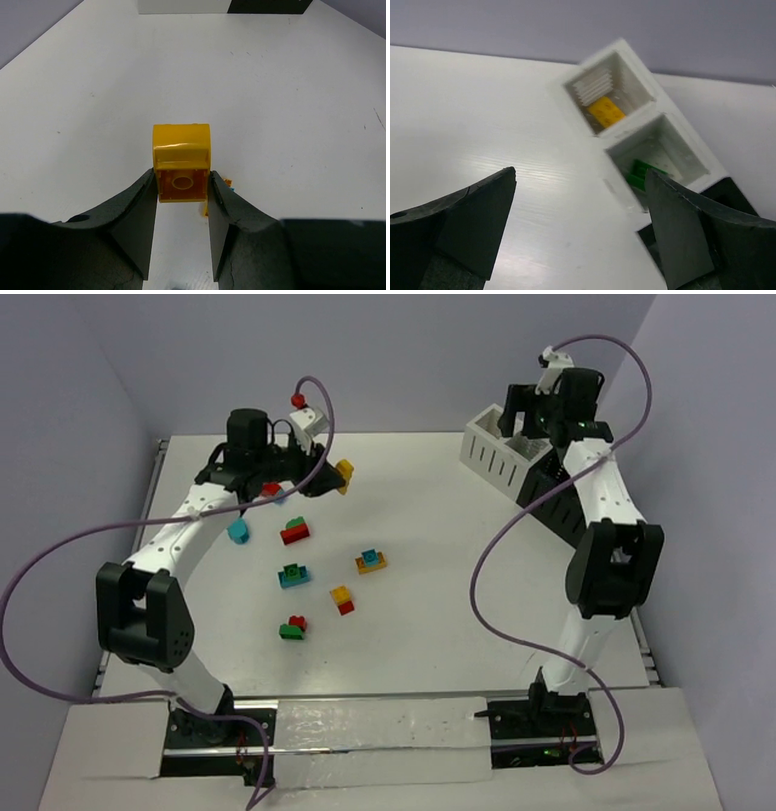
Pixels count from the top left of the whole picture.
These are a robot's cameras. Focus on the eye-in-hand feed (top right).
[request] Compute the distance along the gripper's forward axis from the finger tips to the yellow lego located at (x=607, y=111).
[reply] about 16.3 cm
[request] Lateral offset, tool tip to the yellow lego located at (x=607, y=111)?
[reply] right 3.0 cm
